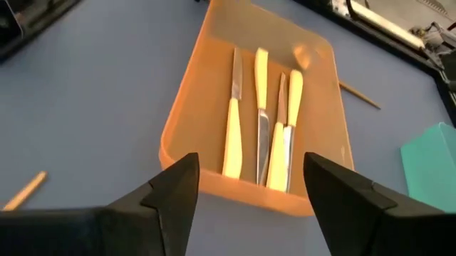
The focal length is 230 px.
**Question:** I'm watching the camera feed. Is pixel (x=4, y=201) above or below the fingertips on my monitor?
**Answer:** below

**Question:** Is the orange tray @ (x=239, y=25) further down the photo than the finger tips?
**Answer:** no

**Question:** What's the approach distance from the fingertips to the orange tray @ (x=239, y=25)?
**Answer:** about 0.268 metres

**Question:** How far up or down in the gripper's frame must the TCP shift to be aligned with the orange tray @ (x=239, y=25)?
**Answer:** 0.078 metres up

